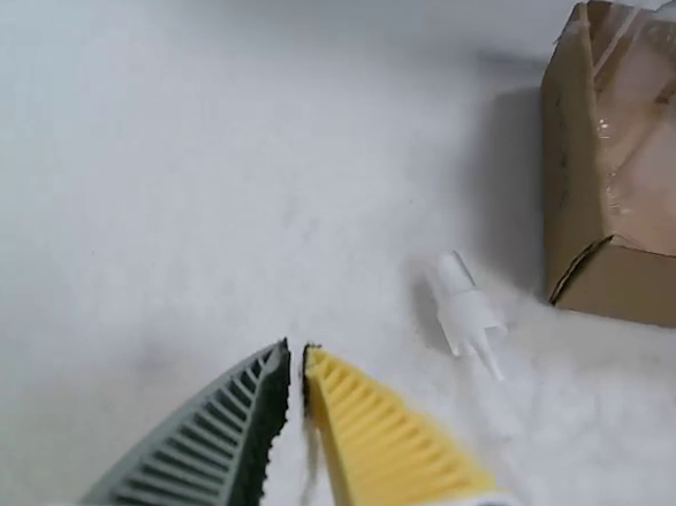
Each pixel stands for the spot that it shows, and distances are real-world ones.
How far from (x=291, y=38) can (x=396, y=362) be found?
8.36 inches

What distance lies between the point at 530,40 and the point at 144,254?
0.27 metres

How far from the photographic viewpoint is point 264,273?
0.23m

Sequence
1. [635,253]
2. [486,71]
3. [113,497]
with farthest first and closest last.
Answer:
[486,71], [635,253], [113,497]

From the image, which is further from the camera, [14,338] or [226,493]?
[14,338]

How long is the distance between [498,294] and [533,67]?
16.4 cm

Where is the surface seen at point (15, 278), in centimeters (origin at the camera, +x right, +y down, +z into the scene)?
(-13.7, 1.1, 22.0)

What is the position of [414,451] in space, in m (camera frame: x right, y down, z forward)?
(0.014, 0.035, 0.093)

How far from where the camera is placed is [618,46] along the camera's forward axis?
244 mm

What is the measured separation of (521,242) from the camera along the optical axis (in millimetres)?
247

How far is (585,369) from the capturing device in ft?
0.70

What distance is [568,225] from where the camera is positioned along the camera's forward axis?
0.22 meters

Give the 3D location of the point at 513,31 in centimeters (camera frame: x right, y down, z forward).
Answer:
(11.2, -14.2, 33.5)

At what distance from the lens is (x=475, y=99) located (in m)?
0.30

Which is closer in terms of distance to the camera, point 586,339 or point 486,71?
point 586,339

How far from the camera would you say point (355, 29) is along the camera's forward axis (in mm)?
326

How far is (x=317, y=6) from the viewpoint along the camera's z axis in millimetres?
336

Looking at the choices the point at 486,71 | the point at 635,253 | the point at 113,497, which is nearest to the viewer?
the point at 113,497

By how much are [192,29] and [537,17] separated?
0.22 m

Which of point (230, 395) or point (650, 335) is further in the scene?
point (650, 335)

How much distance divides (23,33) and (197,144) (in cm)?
14.0

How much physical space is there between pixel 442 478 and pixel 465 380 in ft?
0.42

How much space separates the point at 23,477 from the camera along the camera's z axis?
18.0 centimetres
